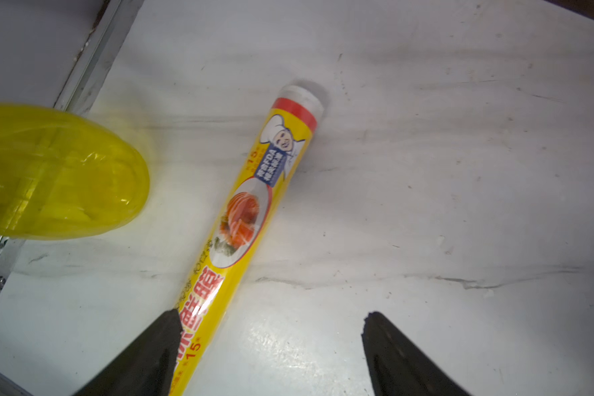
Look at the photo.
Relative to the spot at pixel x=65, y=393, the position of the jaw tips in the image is higher.
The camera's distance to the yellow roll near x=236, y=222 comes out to 6.6 inches.
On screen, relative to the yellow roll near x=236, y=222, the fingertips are lower.
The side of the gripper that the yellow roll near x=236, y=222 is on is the left.
